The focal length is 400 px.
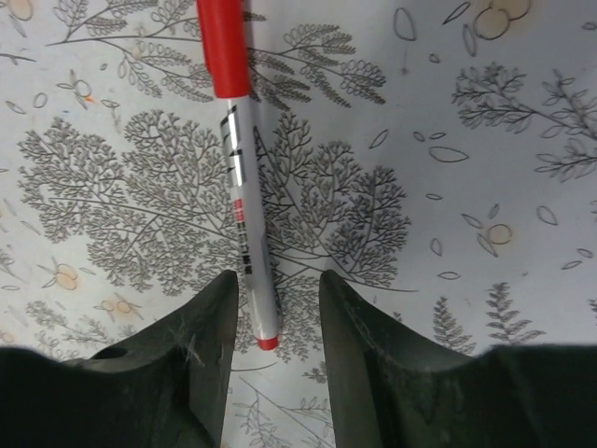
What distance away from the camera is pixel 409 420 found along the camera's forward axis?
0.179 ft

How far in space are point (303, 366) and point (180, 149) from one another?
105 mm

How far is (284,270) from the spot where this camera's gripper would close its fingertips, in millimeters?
6

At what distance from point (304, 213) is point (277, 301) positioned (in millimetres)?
42

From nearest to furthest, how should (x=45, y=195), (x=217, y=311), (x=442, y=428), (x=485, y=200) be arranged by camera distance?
1. (x=442, y=428)
2. (x=217, y=311)
3. (x=485, y=200)
4. (x=45, y=195)

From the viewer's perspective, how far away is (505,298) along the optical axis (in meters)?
0.14

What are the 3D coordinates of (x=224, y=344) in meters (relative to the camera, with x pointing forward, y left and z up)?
(0.116, 0.022, -0.035)

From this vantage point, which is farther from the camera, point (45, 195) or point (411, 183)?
point (45, 195)

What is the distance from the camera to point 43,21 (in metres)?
0.13

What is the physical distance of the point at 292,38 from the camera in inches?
4.59

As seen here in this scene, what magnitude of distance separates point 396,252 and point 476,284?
1.15 inches

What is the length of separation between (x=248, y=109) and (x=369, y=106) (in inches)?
1.43

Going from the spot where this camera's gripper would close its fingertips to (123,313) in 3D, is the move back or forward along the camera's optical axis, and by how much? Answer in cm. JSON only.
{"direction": "forward", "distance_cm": 3.5}

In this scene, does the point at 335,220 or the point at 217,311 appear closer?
the point at 217,311

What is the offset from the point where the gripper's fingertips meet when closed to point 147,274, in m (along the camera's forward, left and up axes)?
(0.021, 0.057, -0.002)

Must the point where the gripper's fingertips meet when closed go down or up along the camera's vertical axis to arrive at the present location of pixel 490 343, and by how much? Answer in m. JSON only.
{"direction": "down", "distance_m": 0.024}

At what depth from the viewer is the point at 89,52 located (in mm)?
130

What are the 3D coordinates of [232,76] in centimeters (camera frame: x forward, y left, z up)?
(11.5, 1.9, 4.2)

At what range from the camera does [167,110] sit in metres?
0.13

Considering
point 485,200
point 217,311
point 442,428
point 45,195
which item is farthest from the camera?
point 45,195

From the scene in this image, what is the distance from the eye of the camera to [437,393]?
0.05m

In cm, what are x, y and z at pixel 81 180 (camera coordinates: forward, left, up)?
(15.4, 8.5, 1.7)

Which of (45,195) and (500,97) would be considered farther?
(45,195)

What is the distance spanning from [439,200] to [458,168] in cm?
1.2

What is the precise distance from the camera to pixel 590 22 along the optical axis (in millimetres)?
102

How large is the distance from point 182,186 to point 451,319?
0.11 metres

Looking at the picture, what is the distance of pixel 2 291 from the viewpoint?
7.72 inches
